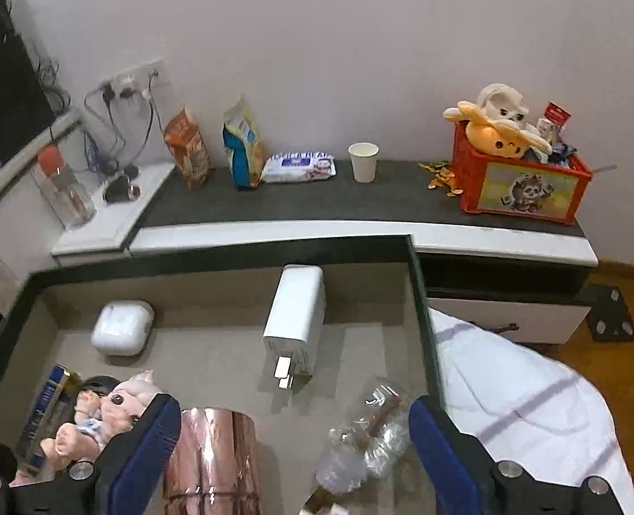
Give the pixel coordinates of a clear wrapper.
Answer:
(365,442)

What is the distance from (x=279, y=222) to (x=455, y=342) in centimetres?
63.7

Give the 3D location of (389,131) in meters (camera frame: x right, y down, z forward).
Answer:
(0.203, -0.357, 0.917)

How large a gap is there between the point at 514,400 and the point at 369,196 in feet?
2.354

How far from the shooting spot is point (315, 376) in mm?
190

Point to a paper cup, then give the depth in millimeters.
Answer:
(363, 161), 844 millimeters

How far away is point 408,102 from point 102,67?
89.5 centimetres

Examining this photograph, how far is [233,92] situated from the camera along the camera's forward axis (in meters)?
0.872

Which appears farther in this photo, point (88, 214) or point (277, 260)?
point (88, 214)

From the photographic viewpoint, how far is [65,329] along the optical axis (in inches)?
9.05

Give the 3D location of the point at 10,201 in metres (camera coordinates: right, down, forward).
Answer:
(-0.811, -0.193, 0.660)

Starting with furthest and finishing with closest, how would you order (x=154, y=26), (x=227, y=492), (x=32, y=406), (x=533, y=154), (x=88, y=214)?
(x=88, y=214), (x=154, y=26), (x=533, y=154), (x=32, y=406), (x=227, y=492)

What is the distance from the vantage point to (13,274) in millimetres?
671

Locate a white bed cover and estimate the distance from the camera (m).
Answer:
(525, 419), 0.155 m

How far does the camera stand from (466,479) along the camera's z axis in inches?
2.54

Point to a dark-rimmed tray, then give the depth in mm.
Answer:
(418, 290), 165 mm

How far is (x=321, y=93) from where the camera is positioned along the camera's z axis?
86.2 cm

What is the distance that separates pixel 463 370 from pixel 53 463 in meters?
0.229

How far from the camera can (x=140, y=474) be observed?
0.066 metres

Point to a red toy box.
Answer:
(520,183)

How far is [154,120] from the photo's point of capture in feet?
3.051

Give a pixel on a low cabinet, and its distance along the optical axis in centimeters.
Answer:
(356, 205), 82.2 centimeters
